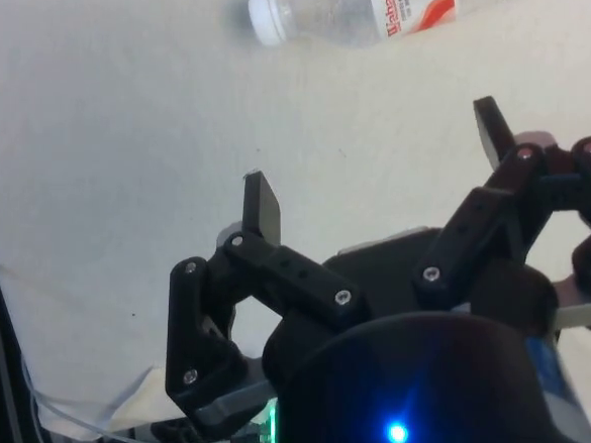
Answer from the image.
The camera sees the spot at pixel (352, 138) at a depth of 49 cm.
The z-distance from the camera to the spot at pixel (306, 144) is 49 cm.
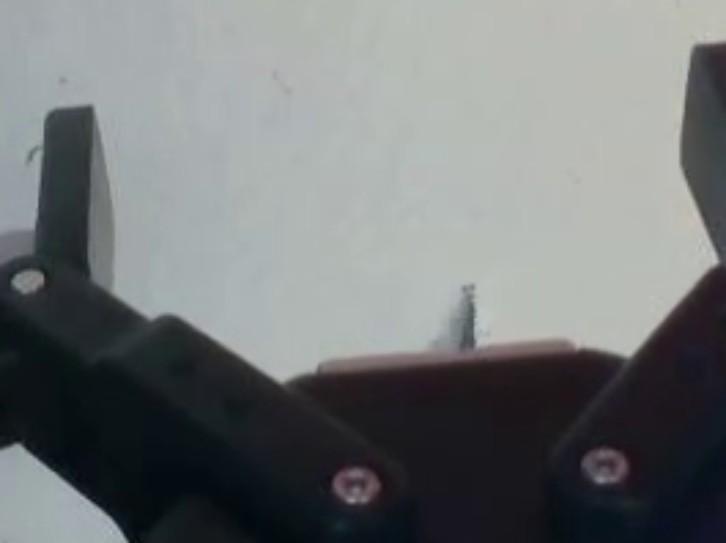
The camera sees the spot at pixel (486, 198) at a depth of 56 cm.
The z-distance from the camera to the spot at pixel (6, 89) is 51 cm.
